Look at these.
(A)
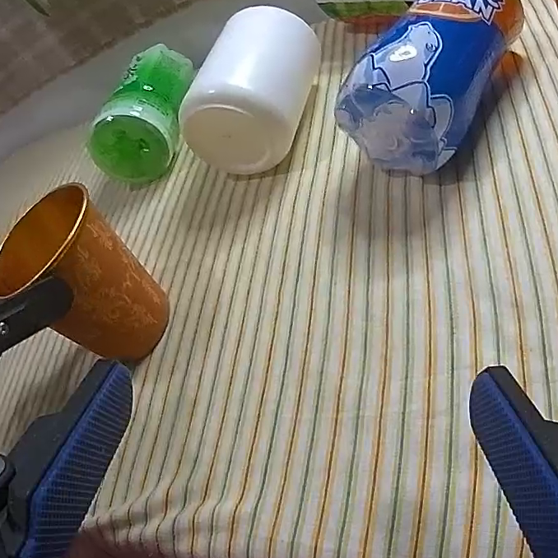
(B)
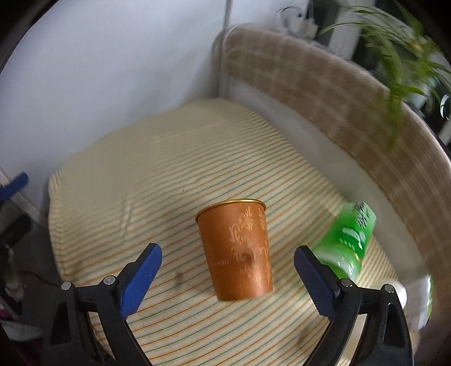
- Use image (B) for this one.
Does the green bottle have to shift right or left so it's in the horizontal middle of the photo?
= left
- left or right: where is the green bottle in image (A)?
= left
